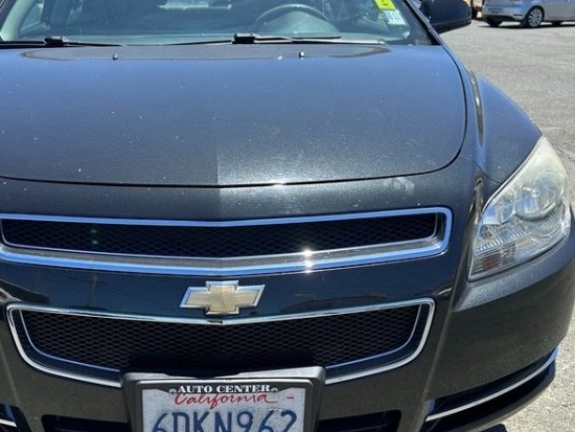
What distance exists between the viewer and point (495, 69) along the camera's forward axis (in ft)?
38.2

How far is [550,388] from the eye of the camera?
2.84 meters

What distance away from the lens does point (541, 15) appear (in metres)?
23.2

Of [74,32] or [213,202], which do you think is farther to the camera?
[74,32]

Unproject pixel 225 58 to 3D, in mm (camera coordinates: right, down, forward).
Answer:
(-205, -515, 2542)

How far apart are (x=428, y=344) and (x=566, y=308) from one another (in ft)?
1.56

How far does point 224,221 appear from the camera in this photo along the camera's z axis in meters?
1.69

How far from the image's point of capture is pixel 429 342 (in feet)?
5.87

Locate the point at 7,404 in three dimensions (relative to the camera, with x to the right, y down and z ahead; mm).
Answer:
(-654, 441, 1754)

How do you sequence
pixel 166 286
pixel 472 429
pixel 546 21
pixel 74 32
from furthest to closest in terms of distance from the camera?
pixel 546 21 > pixel 74 32 > pixel 472 429 > pixel 166 286

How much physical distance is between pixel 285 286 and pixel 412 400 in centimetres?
43

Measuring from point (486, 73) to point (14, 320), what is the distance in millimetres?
10243

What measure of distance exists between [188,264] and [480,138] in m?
0.87

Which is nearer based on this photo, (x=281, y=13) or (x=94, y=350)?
(x=94, y=350)

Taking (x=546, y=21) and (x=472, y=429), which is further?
(x=546, y=21)

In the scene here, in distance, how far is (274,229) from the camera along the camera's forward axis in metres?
1.72

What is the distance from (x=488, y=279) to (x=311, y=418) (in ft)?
1.73

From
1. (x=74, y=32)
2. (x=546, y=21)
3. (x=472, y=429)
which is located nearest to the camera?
(x=472, y=429)

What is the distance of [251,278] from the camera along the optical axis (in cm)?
167

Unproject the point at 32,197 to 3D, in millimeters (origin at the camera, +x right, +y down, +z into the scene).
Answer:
(-580, -43, 1725)

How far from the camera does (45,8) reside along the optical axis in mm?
3034

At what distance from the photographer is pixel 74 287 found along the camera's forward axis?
5.42ft

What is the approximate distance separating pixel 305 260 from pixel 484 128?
0.73 meters
